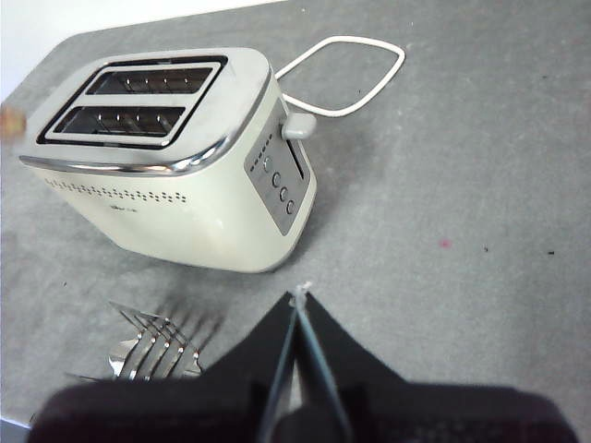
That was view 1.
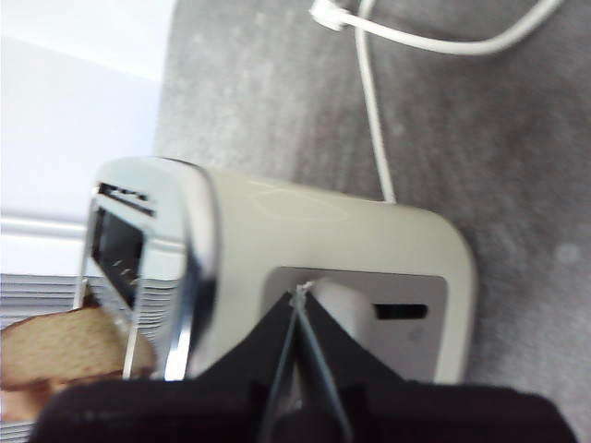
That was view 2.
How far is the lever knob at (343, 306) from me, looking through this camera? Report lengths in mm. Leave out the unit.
149
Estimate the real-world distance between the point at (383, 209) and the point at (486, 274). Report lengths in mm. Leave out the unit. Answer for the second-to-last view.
124
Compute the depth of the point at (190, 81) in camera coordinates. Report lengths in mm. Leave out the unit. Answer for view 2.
737
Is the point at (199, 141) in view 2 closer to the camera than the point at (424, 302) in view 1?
no
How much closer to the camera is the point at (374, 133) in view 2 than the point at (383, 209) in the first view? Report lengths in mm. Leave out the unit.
112
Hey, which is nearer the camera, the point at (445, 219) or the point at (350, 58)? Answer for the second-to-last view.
point at (445, 219)
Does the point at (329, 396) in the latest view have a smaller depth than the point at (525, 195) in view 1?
yes
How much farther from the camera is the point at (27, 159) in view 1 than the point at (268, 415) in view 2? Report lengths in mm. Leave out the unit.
300
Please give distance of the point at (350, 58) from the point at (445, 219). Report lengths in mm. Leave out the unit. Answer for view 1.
323
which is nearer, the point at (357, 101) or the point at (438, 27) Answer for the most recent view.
point at (438, 27)
